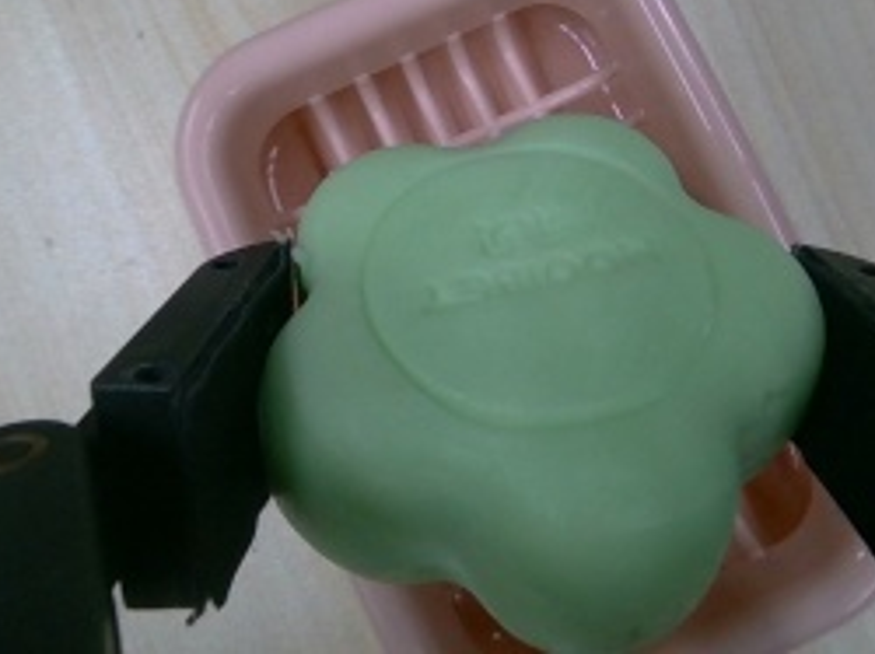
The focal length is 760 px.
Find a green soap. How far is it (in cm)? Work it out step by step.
Pixel: (540, 368)
Opposite edges: (303, 274), (764, 460)
Apparent size = sqrt((764 - 303)^2 + (460 - 274)^2) = 497 px
Physical size ≈ 4.7 cm
Depth = focal length * physical size / apparent size = 760 * 4.7 / 497 = 7.2 cm
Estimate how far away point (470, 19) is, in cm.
12.7
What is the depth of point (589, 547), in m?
0.06
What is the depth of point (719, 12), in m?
0.16
